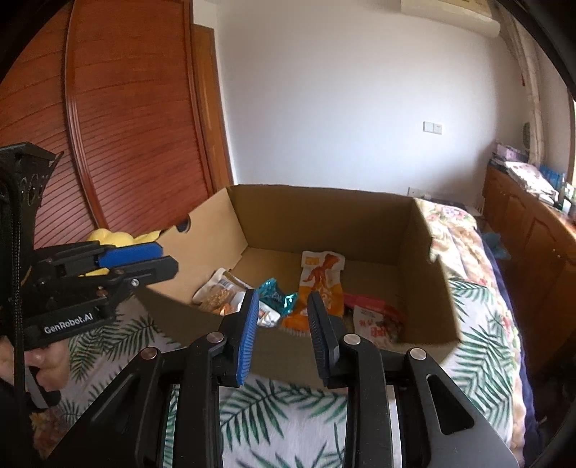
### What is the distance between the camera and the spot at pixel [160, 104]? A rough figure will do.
about 79 centimeters

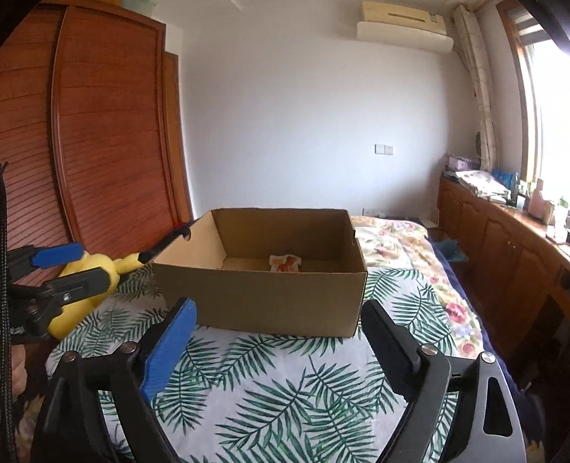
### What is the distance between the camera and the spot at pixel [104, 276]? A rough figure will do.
about 12 centimeters

